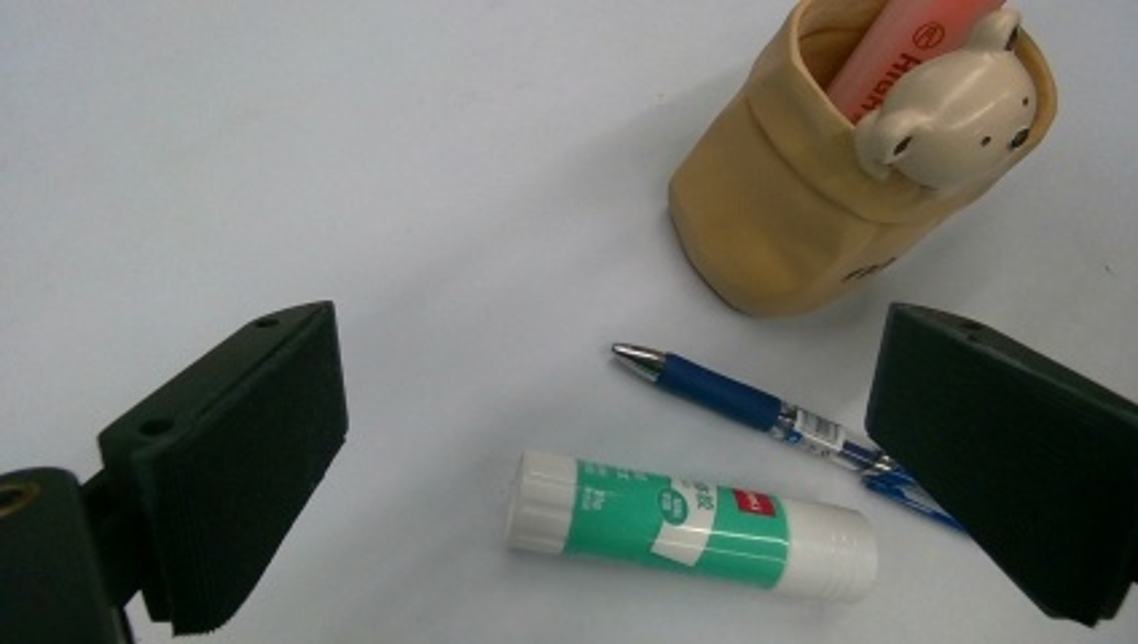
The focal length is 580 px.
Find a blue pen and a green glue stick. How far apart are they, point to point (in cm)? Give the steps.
Blue pen: at (747, 406), depth ≈ 17.8 cm
Green glue stick: at (787, 546), depth ≈ 14.8 cm
Offset across the image ≈ 3.2 cm
Depth offset = 17.8 − 14.8 = 3.0 cm
Straight-line distance = √(offset across the image² + depth offset²) = √(3.2² + 3.0²) = 4.4 cm
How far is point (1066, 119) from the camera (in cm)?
26.9
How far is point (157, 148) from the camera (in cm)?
18.6
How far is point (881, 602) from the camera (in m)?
0.172
